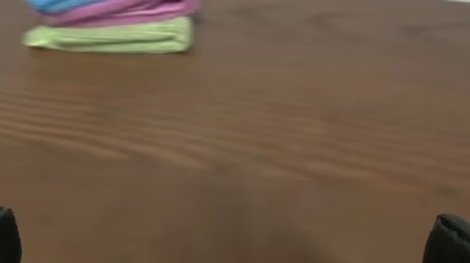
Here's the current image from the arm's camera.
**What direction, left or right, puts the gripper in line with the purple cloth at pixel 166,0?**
Left, that's it.

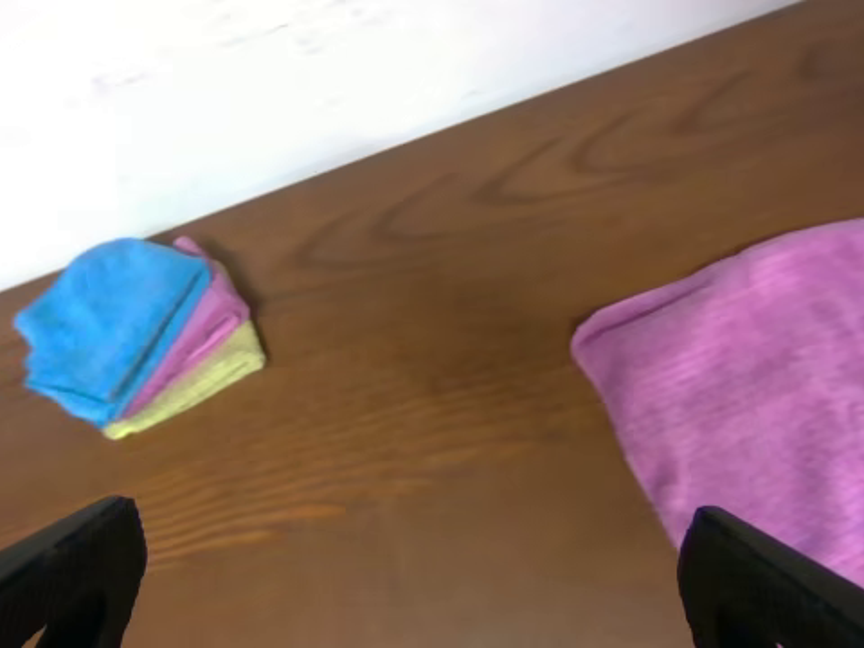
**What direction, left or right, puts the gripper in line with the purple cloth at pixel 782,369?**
Right, that's it.

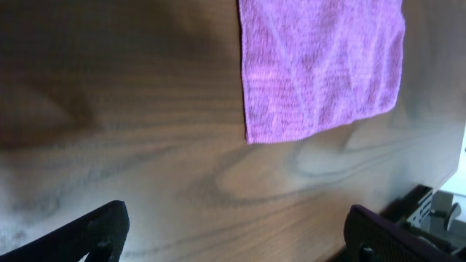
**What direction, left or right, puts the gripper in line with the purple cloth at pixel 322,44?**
Right, that's it.

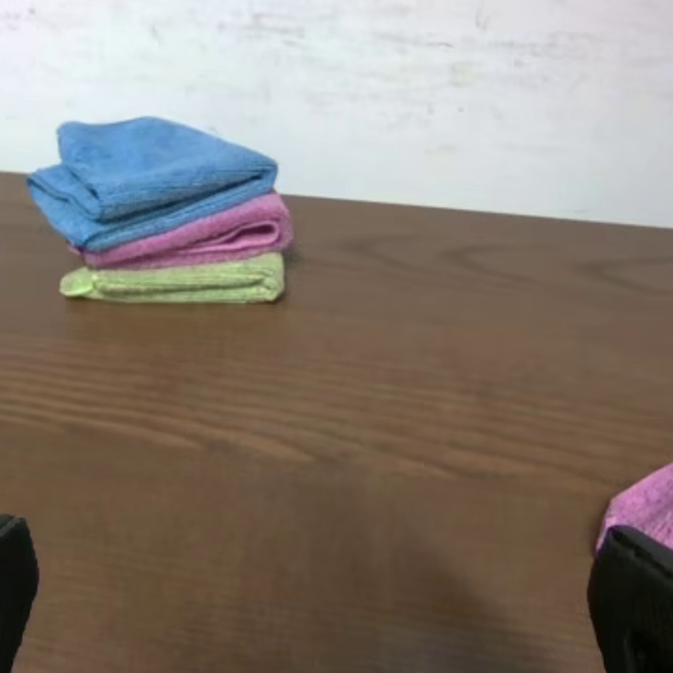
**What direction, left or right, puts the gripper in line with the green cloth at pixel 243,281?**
Left, that's it.

